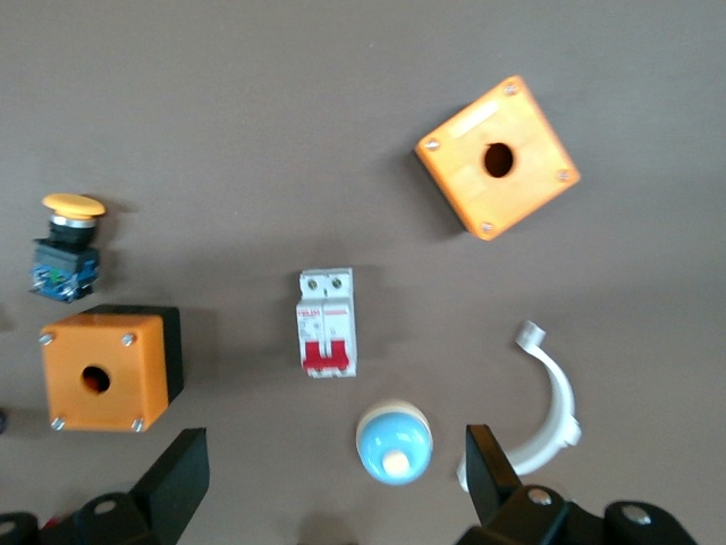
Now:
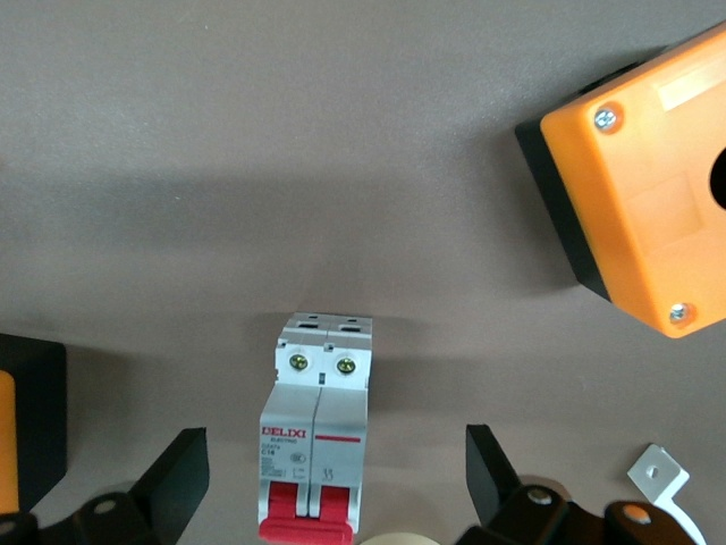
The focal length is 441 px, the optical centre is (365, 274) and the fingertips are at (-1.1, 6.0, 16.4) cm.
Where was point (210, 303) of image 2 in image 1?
[259, 271]
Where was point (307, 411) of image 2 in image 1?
[319, 303]
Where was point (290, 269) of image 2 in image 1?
[302, 246]
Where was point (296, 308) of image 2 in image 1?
[309, 266]
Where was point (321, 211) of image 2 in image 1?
[315, 210]
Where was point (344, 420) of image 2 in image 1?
[337, 303]
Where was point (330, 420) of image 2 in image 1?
[331, 304]
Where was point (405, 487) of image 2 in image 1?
[386, 370]
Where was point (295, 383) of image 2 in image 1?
[312, 296]
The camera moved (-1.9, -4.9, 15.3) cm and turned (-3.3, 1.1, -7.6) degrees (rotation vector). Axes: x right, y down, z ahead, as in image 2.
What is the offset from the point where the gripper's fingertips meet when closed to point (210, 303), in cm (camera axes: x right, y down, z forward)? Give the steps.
Match in image 1: (259, 271)
Lens distortion: small
Without the rotation = (259, 271) rotated by (3.3, -1.1, 7.6) degrees = (253, 231)
Parallax in y = 231 - 303 = -72 px
Pixels from centre = 231 - 274 = -43 px
Depth = (focal length · move down - pixels from centre · move ahead) / parallax = (441 · (-4.9) - (-43) · 15.3) / (-72) = (-2160.9 - (-657.9)) / (-72) = -1503 / (-72) = 20.9 cm
Right of the camera = (x - centre x) · depth / focal length = (210 - 365) · 20.9 / 441 = -7.3 cm
Down from the camera = (y - centre y) · depth / focal length = (303 - 274) · 20.9 / 441 = 1.4 cm
From the fingertips = (right, down, depth) - fingertips = (-7.3, 1.4, 20.9) - (-1.1, 6.0, 16.4) = (-6.2, -4.6, 4.5) cm
Would closing now pinch that exact spot? no
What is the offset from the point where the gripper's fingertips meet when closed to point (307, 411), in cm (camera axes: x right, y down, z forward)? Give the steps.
Match in image 1: (319, 303)
Lens distortion: small
Without the rotation = (319, 303) rotated by (3.3, -1.1, 7.6) degrees = (309, 271)
Parallax in y = 271 - 411 = -140 px
Pixels from centre = 271 - 274 = -3 px
Depth = (focal length · move down - pixels from centre · move ahead) / parallax = (441 · (-4.9) - (-3) · 15.3) / (-140) = (-2160.9 - (-45.9)) / (-140) = -2115 / (-140) = 15.1 cm
Right of the camera = (x - centre x) · depth / focal length = (307 - 365) · 15.1 / 441 = -2.0 cm
Down from the camera = (y - centre y) · depth / focal length = (411 - 274) · 15.1 / 441 = 4.7 cm
From the fingertips = (right, down, depth) - fingertips = (-2.0, 4.7, 15.1) - (-1.1, 6.0, 16.4) = (-0.9, -1.3, -1.3) cm
Would closing now pinch that exact spot? maybe
